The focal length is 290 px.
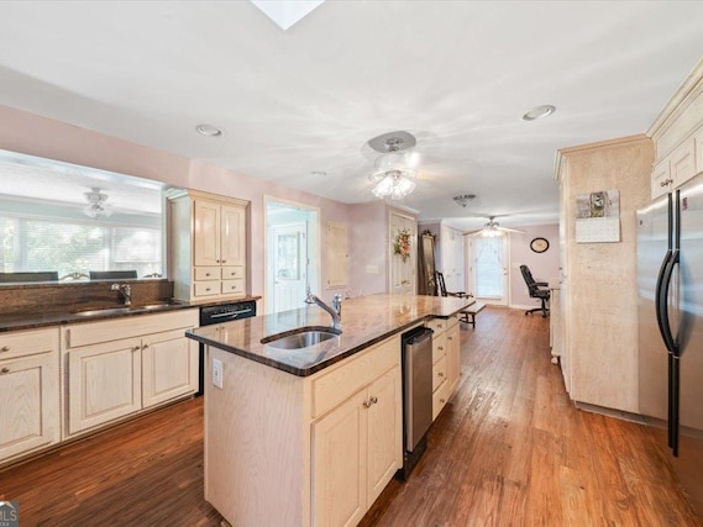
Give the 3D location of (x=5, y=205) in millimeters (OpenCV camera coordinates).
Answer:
(-5730, -955, 4478)

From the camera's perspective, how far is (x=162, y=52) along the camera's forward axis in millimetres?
1390

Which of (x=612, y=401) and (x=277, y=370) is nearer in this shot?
(x=277, y=370)

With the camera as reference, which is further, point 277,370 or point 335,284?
point 335,284

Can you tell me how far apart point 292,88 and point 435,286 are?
5.92m

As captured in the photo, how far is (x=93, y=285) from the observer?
2.50 metres

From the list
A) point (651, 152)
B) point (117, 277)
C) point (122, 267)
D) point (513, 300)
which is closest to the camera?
point (651, 152)

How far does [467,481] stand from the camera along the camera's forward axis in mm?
1780

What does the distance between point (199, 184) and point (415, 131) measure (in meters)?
2.18

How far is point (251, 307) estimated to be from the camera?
126 inches

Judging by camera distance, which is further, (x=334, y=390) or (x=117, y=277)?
(x=117, y=277)

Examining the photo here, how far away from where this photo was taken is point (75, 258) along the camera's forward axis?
535cm

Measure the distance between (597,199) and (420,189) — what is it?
6.28ft

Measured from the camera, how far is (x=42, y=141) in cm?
197

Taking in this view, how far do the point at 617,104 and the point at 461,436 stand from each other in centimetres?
252

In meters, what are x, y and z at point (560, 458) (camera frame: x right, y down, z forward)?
(1.37, 1.29, 2.02)

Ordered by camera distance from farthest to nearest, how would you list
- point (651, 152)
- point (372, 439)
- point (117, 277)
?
point (117, 277) → point (651, 152) → point (372, 439)

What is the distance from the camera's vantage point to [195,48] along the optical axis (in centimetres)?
137

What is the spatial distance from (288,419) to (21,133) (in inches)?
104

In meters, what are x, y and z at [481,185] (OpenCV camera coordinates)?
(1.67, -1.01, 3.92)

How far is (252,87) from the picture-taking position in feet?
5.55

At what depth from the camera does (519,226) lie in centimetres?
819

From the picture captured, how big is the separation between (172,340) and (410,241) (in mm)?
4294
